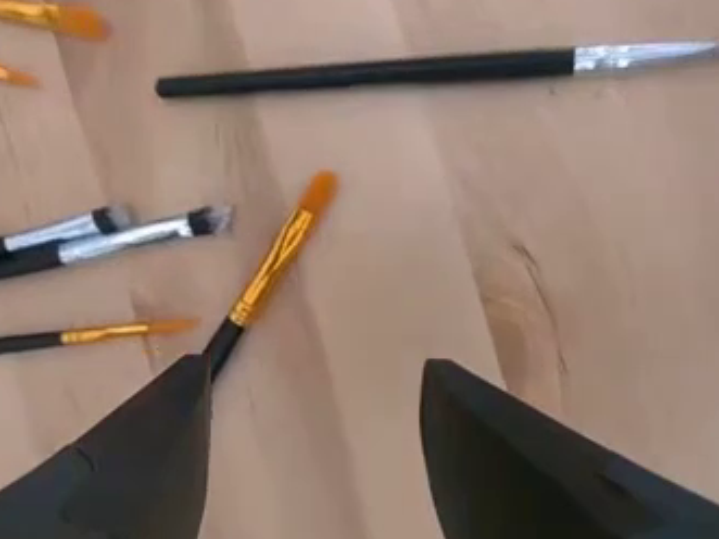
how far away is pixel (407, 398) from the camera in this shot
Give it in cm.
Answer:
about 18.6 cm
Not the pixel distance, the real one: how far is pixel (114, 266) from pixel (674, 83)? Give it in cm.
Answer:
about 14.9 cm
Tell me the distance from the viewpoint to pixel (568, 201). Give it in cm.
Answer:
about 17.7 cm
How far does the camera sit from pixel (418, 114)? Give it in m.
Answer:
about 0.181 m
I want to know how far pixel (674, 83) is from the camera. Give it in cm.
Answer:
about 17.2 cm
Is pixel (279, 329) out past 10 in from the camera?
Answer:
no
